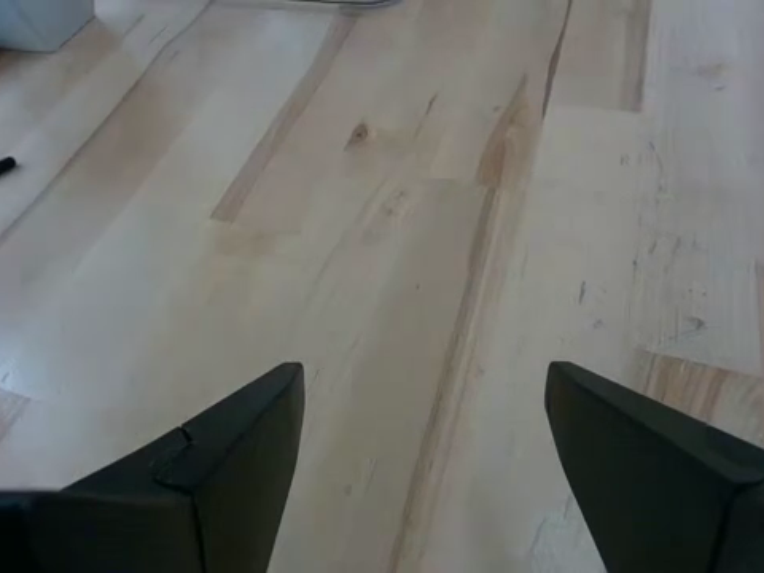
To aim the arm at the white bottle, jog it 22.2 cm to the left and 10.1 cm up.
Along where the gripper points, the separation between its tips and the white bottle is 24.0 cm.
